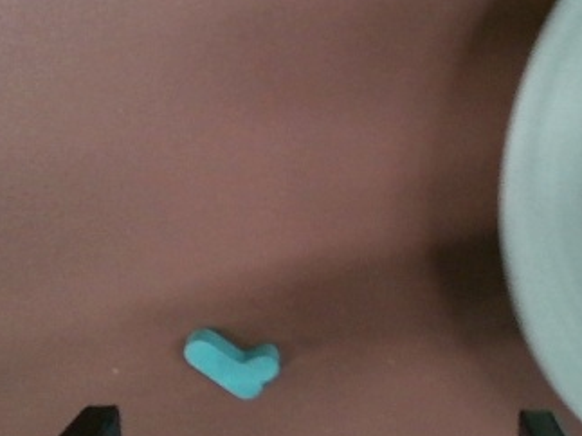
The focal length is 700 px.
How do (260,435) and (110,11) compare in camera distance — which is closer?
(110,11)

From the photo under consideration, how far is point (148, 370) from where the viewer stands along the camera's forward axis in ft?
0.719

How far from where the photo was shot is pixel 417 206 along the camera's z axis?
0.198m

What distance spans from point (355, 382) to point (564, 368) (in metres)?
0.064

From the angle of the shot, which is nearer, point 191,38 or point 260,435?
point 191,38

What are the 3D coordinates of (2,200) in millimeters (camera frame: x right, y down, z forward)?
(-79, -5, 202)

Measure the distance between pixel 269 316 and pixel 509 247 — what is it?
7.6 cm

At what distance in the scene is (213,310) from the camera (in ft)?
0.695

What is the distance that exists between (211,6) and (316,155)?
0.048m

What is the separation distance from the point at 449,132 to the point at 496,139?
1.4 centimetres

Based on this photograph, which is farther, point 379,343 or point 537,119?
point 379,343

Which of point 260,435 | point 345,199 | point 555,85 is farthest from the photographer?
point 260,435

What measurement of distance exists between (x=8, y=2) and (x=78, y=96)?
0.029 metres

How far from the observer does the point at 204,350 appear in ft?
0.685

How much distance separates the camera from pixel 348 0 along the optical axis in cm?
18.0

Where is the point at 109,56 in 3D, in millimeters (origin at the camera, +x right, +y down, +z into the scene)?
(-47, -43, 187)

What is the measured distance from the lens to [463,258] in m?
0.203

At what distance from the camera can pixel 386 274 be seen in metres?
0.206

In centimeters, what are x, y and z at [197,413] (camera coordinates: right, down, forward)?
(-2.8, 6.0, 22.4)

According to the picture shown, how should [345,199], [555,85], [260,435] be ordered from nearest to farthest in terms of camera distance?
[555,85] < [345,199] < [260,435]

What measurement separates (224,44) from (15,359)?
11.3cm

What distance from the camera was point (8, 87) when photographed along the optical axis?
0.627 feet

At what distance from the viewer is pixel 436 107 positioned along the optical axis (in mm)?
188
